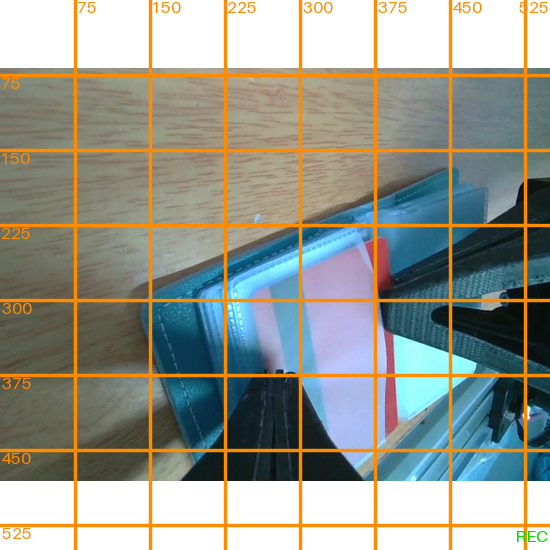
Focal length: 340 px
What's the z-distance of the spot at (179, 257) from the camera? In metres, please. 0.079
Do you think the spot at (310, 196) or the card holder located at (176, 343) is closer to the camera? card holder located at (176, 343)
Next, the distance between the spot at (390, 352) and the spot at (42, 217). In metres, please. 0.119
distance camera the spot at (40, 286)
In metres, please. 0.062
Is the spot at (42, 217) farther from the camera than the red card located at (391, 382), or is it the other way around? red card located at (391, 382)
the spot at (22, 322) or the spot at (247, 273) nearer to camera spot at (22, 322)
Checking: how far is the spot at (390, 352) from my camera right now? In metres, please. 0.130
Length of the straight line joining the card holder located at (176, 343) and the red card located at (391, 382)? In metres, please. 0.093
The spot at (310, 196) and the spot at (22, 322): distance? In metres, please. 0.079
